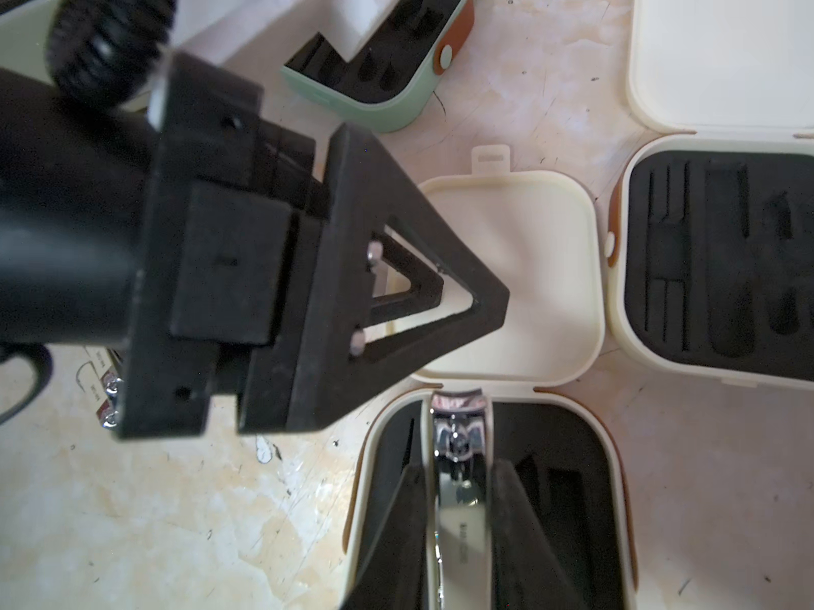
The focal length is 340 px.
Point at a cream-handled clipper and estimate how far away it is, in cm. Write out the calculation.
Position in the image: (457, 414)
Edge pixels: (429, 500), (488, 499)
Size in the image = √((488 - 429)² + (500 - 499)²) = 59 px
True size ≈ 1.5 cm
Distance = focal length · true size / size in the image = 340 · 1.5 / 59 = 8.6 cm
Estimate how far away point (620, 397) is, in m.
0.165
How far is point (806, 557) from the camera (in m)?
0.142
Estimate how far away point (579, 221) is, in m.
0.187
